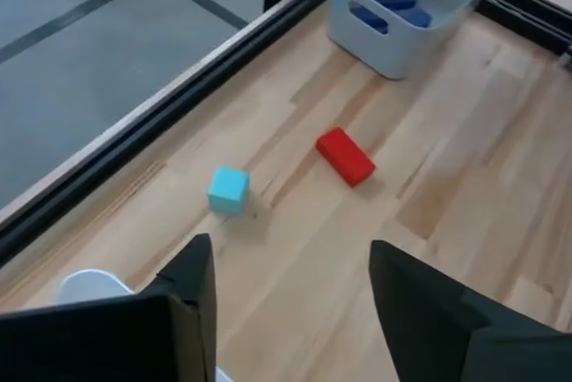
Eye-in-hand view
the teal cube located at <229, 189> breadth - 3.6 centimetres.
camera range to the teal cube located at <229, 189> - 31.1 centimetres.
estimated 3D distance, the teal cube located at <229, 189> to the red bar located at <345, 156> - 12.2 centimetres.
